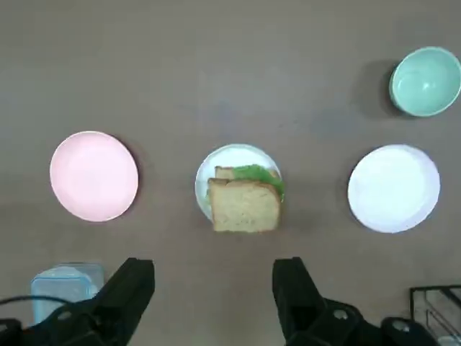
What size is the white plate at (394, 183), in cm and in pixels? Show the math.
Physical size ≈ 18.6 cm
Edges: (348, 188), (439, 188)
Size in the image = 439 - 348 = 91 px
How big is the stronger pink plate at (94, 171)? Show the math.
Physical size ≈ 19.9 cm
Edges: (61, 143), (126, 209)
Size in the image = √((126 - 61)² + (209 - 143)²) = 93 px
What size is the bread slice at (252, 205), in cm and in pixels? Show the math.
Physical size ≈ 13.8 cm
Edges: (211, 204), (280, 207)
Size in the image = √((280 - 211)² + (207 - 204)²) = 69 px
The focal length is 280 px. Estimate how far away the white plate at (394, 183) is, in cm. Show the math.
Distance = focal length · physical size / size in the image = 280 · 18.6 / 91 = 57.2 cm
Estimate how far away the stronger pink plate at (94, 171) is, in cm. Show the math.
Distance = focal length · physical size / size in the image = 280 · 19.9 / 93 = 59.9 cm
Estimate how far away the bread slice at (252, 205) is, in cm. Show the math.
Distance = focal length · physical size / size in the image = 280 · 13.8 / 69 = 56.0 cm
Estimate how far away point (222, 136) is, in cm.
59.9
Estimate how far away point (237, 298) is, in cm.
65.1
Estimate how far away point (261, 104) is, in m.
0.58
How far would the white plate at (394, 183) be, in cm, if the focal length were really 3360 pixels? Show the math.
Distance = focal length · physical size / size in the image = 3360 · 18.6 / 91 = 686.8 cm
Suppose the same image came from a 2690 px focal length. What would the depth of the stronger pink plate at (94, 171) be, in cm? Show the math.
Distance = focal length · physical size / size in the image = 2690 · 19.9 / 93 = 575.6 cm
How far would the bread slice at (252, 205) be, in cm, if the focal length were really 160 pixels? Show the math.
Distance = focal length · physical size / size in the image = 160 · 13.8 / 69 = 32.0 cm
